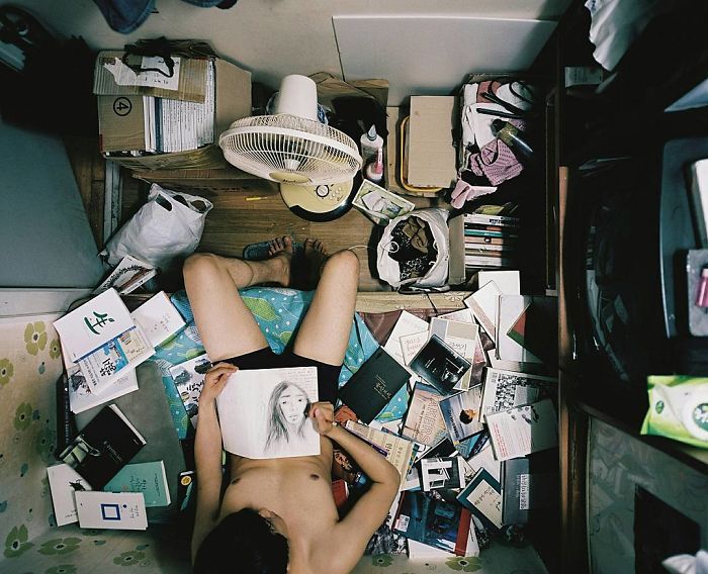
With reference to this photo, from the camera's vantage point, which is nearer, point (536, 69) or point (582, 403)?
point (582, 403)

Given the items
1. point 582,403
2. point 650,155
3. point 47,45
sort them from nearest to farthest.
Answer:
point 650,155, point 582,403, point 47,45

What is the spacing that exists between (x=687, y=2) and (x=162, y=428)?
217 cm

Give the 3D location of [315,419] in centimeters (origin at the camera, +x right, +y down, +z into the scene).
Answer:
(-14, 48, 157)

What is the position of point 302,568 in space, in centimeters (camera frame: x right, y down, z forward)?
(-17, 93, 142)

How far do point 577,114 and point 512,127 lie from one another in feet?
0.91

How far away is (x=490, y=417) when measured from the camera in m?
1.79

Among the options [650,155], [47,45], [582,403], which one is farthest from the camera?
[47,45]

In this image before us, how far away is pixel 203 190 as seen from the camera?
2.17m

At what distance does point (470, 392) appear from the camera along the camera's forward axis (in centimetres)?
183

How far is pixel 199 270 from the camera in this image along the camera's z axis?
162 centimetres

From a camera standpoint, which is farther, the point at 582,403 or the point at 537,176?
the point at 537,176

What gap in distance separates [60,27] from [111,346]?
4.07 feet

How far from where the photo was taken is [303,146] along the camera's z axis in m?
1.14

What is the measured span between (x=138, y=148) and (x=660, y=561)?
2.10 meters

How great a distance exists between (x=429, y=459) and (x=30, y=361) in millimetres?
1637

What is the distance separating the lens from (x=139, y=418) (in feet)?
5.76

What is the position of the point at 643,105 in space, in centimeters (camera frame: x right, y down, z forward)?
(75, -47, 112)

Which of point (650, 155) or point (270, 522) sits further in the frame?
point (270, 522)

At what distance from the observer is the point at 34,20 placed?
5.15ft

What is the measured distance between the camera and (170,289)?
212 cm

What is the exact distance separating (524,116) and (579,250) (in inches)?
26.6

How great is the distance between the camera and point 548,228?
1672 millimetres
